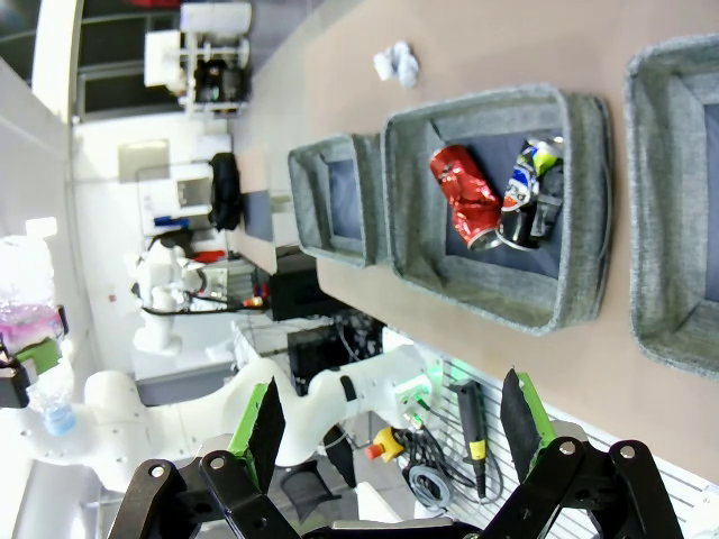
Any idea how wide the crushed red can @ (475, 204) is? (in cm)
approx. 5.2 cm
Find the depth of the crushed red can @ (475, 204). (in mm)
approx. 454 mm
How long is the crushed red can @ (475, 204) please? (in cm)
approx. 12.9 cm
